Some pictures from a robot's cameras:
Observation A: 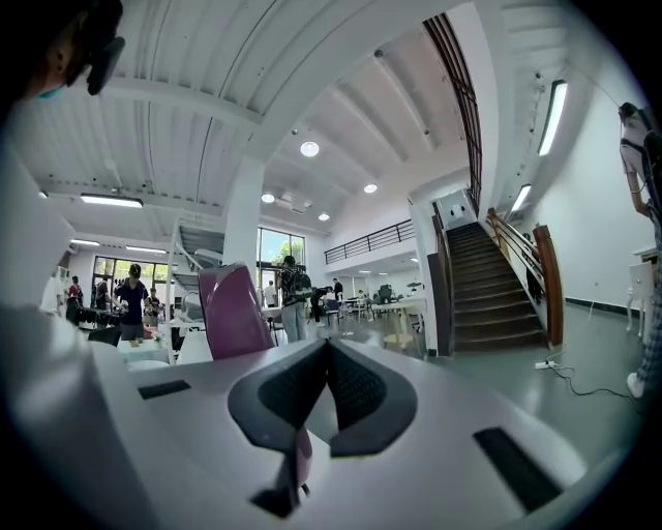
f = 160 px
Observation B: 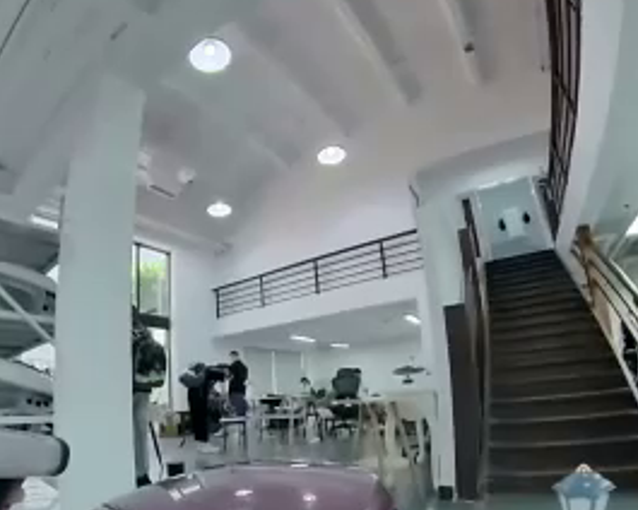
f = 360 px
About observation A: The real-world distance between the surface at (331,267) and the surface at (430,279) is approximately 6.53 meters.
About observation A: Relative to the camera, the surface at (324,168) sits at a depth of 6.02 meters.
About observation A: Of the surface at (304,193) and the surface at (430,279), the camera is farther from the surface at (304,193).
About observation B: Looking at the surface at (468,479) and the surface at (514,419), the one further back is the surface at (514,419).
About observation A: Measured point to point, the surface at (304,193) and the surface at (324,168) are 1.56 meters apart.
